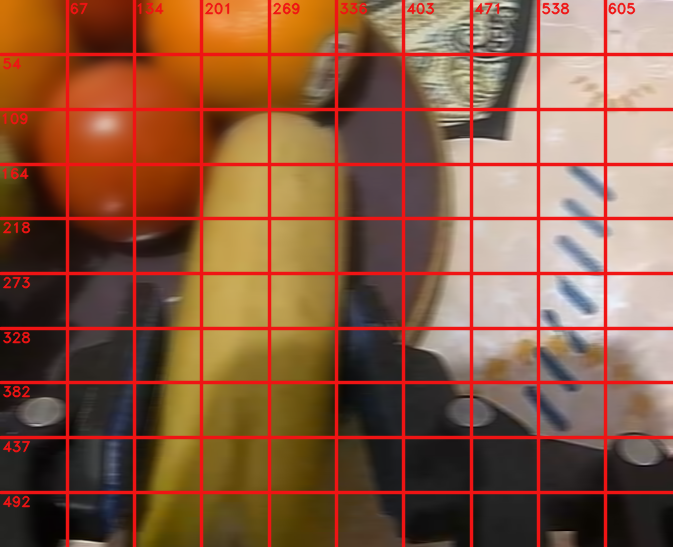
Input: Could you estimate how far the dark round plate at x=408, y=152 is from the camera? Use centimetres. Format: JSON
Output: {"answer_cm": 15.2}
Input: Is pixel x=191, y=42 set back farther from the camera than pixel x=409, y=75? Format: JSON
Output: {"answer": false}
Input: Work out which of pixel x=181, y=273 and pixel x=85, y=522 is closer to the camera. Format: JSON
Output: {"answer": "pixel x=85, y=522"}
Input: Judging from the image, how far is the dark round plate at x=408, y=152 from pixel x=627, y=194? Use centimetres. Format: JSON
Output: {"answer_cm": 6.2}
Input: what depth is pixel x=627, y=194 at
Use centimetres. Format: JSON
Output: {"answer_cm": 14.1}
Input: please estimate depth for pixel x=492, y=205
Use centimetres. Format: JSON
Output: {"answer_cm": 14.9}
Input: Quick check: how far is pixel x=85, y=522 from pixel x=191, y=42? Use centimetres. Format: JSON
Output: {"answer_cm": 11.8}
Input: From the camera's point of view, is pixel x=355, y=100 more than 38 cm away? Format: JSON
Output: {"answer": false}
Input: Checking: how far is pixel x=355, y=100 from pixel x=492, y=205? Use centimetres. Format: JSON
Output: {"answer_cm": 5.1}
